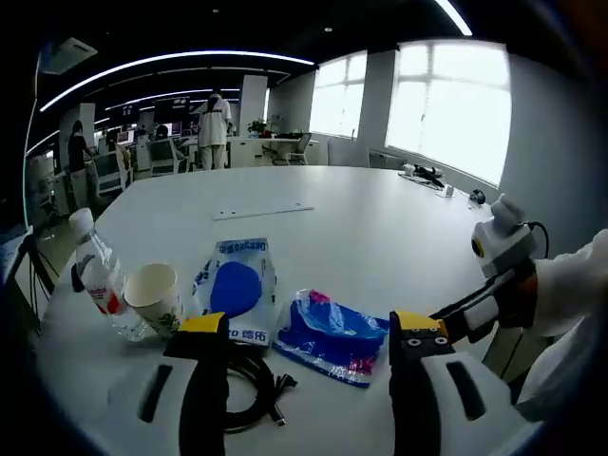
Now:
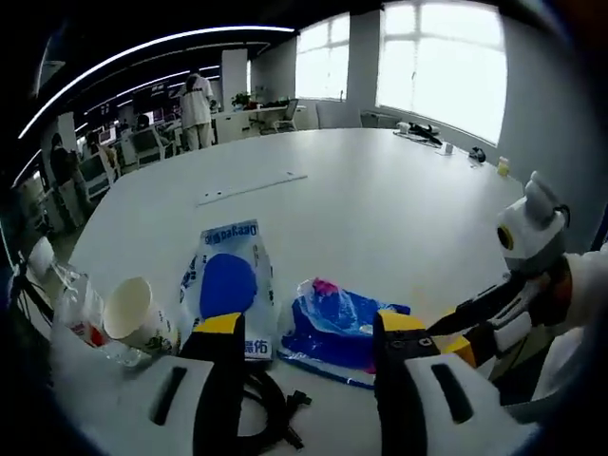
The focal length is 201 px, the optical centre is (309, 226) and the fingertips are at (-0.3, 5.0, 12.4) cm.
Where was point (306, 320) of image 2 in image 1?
[301, 319]
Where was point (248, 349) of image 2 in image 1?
[249, 336]
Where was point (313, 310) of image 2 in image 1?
[307, 312]
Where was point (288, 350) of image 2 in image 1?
[282, 342]
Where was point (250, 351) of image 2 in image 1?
[250, 337]
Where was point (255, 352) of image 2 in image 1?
[254, 339]
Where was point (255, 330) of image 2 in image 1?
[256, 323]
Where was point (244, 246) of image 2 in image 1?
[254, 258]
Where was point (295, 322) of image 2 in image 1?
[292, 320]
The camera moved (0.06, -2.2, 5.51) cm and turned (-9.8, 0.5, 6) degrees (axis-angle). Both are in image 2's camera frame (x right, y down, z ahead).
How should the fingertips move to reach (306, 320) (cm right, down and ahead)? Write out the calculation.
Same point in image 1: (301, 319)
Lens distortion: small
Without the rotation = (301, 319) rotated by (9.8, -0.5, -6) degrees = (307, 280)
Shift in y = 280 - 320 = -40 px
Pixels from centre = 280 - 226 = 54 px
Depth = (focal length · move down - pixels from centre · move ahead) / shift = (201 · (-2.2) - 54 · 5.51) / (-40) = (-442.2 - 297.54) / (-40) = -739.74 / (-40) = 18.5 cm
Right of the camera ≈ -0.3 cm
Down from the camera ≈ 9.4 cm
Offset = (right, down, depth) - fingertips = (-0.3, 9.4, 18.5) - (-0.3, 5.0, 12.4) = (0.0, 4.4, 6.1) cm
Between the fingers? no
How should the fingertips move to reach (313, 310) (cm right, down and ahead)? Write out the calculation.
Same point in image 1: (307, 312)
Lens distortion: small
Without the rotation = (307, 312) rotated by (9.8, -0.5, -6) degrees = (312, 274)
Shift in y = 274 - 310 = -36 px
Pixels from centre = 274 - 226 = 48 px
Depth = (focal length · move down - pixels from centre · move ahead) / shift = (201 · (-2.2) - 48 · 5.51) / (-36) = (-442.2 - 264.48) / (-36) = -706.68 / (-36) = 19.6 cm
Right of the camera ≈ 0.4 cm
Down from the camera ≈ 8.7 cm
Offset = (right, down, depth) - fingertips = (0.4, 8.7, 19.6) - (-0.3, 5.0, 12.4) = (0.7, 3.7, 7.2) cm
Between the fingers? no
